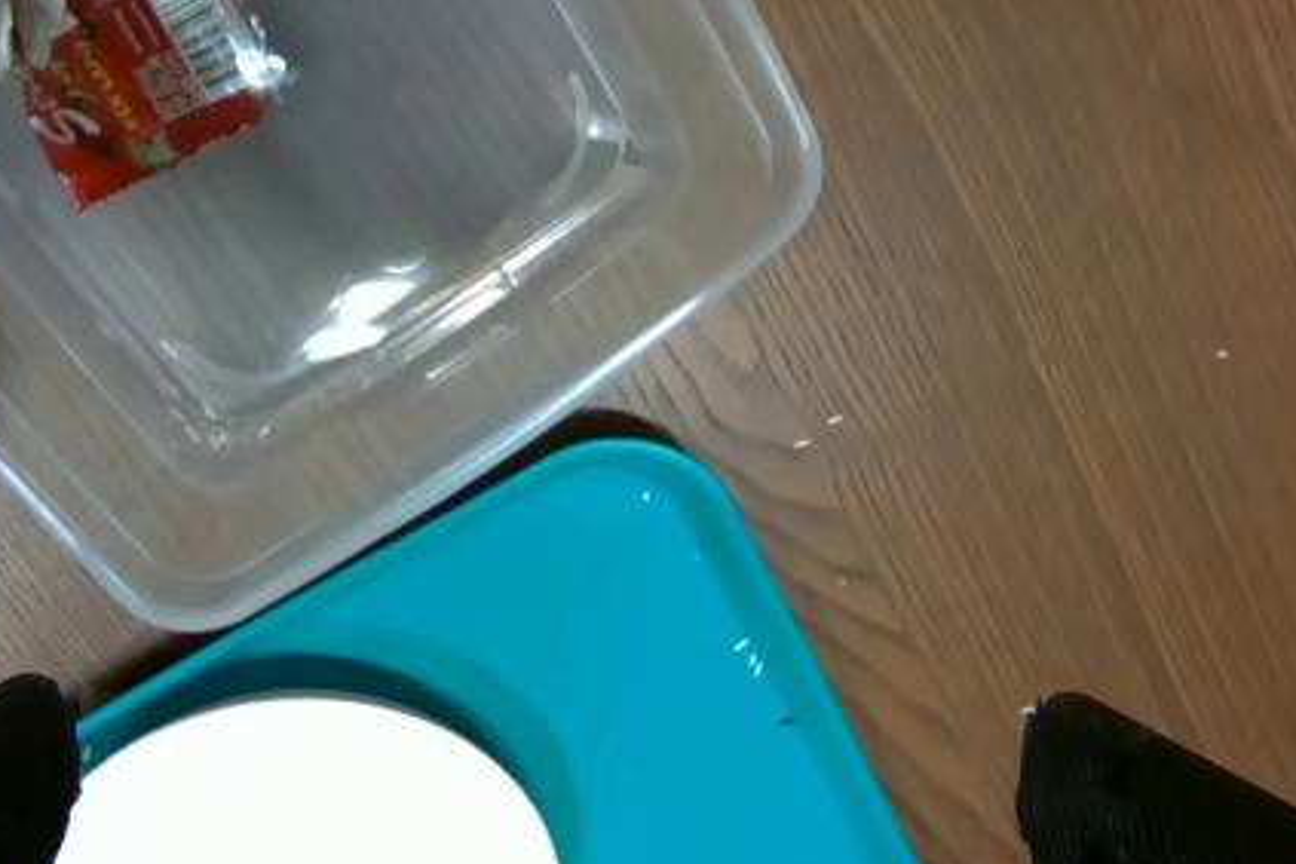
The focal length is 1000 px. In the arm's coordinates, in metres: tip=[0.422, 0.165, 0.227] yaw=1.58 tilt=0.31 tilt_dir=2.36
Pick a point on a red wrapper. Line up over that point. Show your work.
Red wrapper: pixel (163, 68)
Where the gripper would land: (389, 314)
Offset right in the image: about -0.059 m
Offset up in the image: about 0.072 m
Image right, in the arm's axes = (cos(yaw), sin(yaw)) = (cos(1.58), sin(1.58)) = (-0.009, 1.000)
Image up, in the arm's axes = (-sin(yaw), cos(yaw)) = (-1.000, -0.009)
Move = offset right * image right + offset up * image up = -0.059 * (-0.009, 1.000) + 0.072 * (-1.000, -0.009) = (-0.071, -0.060) m
Goal = tip + move = (0.422, 0.165) + (-0.071, -0.060) = (0.351, 0.105) m
Length of the move = sqrt((-0.071)^2 + (-0.060)^2) = 0.093 m
Already lined up (within 0.02 m)? 0.093 >= 0.02, so no
